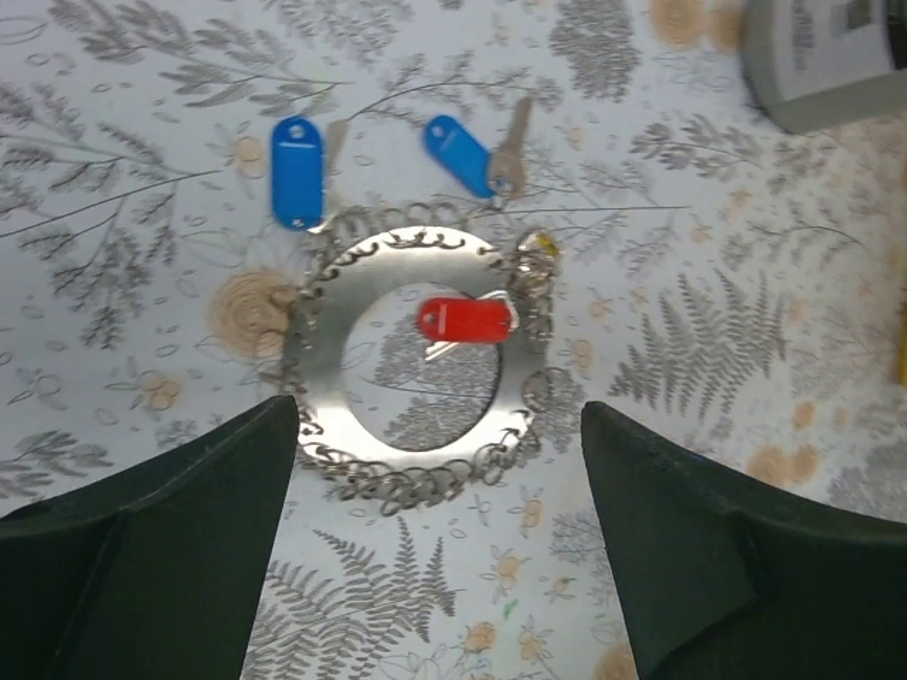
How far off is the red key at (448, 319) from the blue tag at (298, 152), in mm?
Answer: 104 millimeters
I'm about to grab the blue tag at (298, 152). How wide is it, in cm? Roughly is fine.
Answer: 2 centimeters
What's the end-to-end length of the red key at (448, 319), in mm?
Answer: 49 millimeters
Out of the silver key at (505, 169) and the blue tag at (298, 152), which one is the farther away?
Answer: the silver key
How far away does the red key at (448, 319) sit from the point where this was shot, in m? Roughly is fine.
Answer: 0.28 meters
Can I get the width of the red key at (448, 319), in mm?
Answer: 21 millimeters
